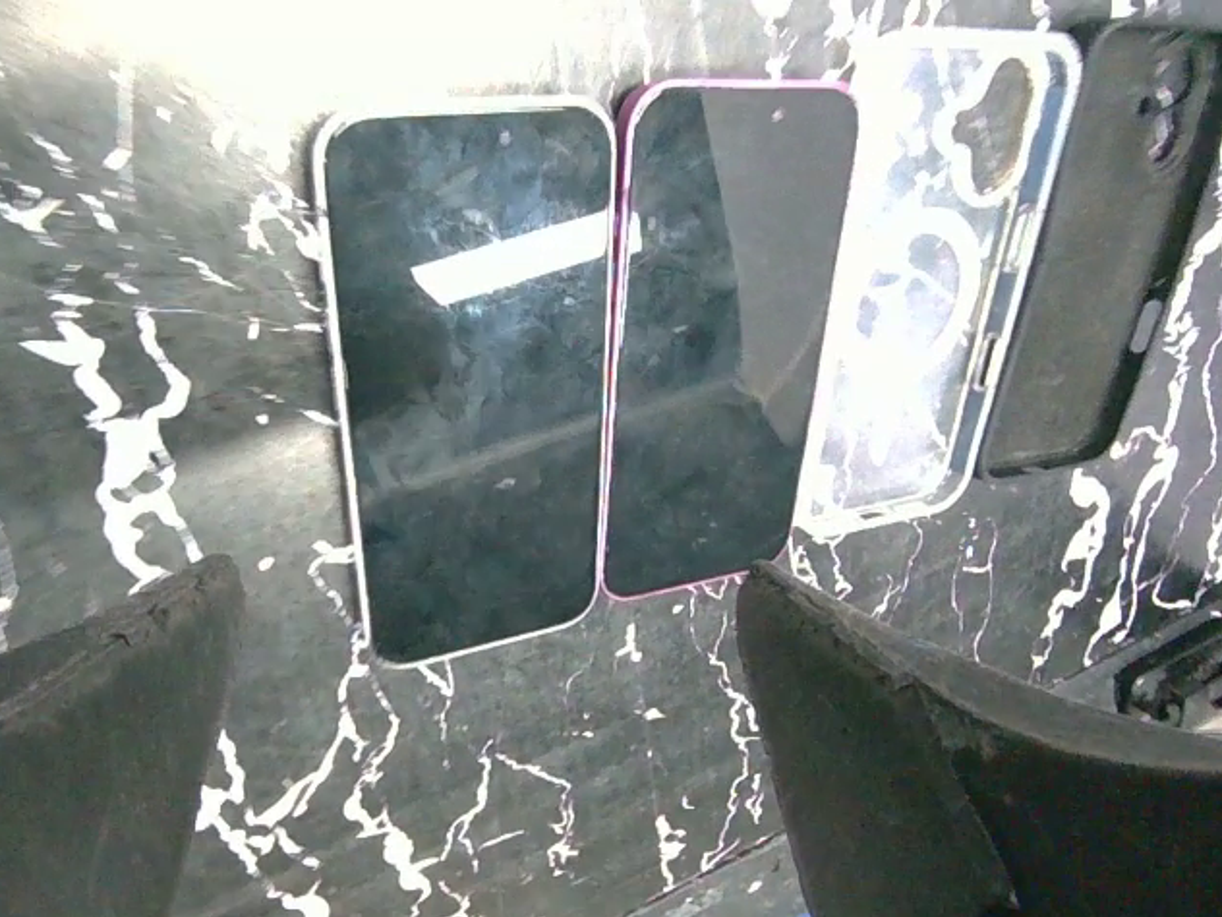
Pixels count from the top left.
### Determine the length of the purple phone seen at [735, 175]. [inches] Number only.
5.7

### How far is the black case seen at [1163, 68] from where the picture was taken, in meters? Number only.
0.266

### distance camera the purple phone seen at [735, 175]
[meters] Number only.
0.214

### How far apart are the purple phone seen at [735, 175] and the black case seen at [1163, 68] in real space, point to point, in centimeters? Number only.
17.0

